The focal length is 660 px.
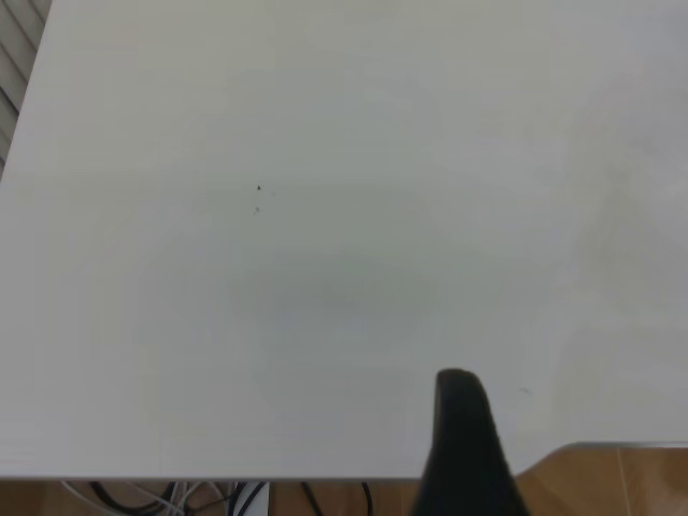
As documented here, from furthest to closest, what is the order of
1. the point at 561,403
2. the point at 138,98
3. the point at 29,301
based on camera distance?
1. the point at 138,98
2. the point at 29,301
3. the point at 561,403

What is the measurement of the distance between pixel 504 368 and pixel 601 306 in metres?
0.091

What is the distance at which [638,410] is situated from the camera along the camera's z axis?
46.8cm

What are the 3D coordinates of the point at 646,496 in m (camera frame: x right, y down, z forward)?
(0.583, 0.455, 1.313)

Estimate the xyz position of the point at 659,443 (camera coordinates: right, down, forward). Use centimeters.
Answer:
(21.4, 12.3, 46.1)

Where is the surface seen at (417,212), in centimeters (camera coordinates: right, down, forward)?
(5.4, -4.4, 53.7)

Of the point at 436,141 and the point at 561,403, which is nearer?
the point at 561,403

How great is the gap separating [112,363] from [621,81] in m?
0.492

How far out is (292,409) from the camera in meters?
0.467

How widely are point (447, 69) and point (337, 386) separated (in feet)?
1.020

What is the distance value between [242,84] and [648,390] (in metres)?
0.417

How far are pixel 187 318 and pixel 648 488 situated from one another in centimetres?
116.1

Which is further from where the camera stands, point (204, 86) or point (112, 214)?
point (204, 86)

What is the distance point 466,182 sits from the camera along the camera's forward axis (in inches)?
21.61

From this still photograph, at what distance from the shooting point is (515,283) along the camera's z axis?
1.671 ft

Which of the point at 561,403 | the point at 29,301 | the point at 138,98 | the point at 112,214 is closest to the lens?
the point at 561,403

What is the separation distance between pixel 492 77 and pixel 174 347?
0.363m

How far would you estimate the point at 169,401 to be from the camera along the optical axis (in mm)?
469

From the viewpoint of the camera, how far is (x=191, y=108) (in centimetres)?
58.2

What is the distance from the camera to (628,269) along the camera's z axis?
0.515m

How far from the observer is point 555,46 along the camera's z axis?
613 mm

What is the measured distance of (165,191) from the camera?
0.544 metres
